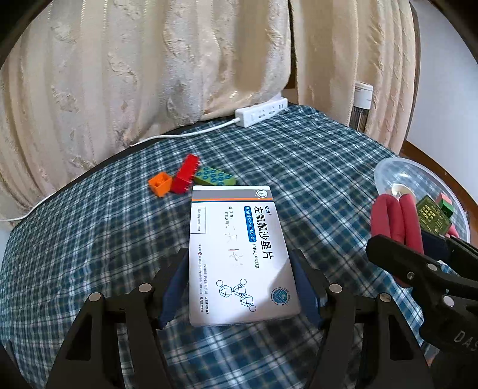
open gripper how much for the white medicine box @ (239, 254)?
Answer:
roughly 62 mm
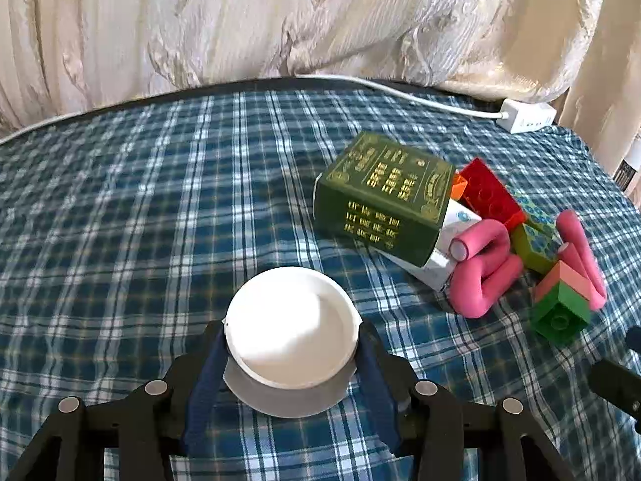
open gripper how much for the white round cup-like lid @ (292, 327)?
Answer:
roughly 48 mm
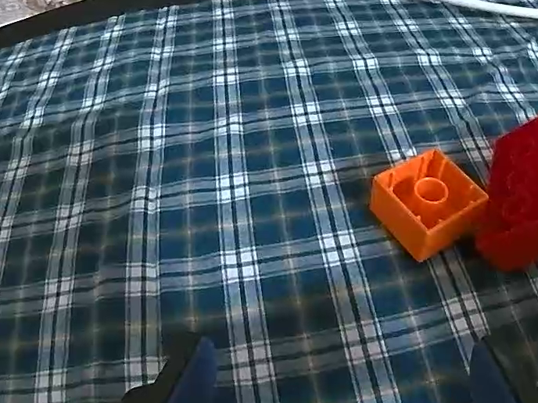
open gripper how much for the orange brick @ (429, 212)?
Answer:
roughly 37 mm
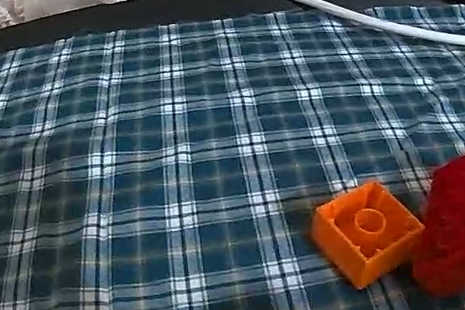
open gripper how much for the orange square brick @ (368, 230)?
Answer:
roughly 38 mm
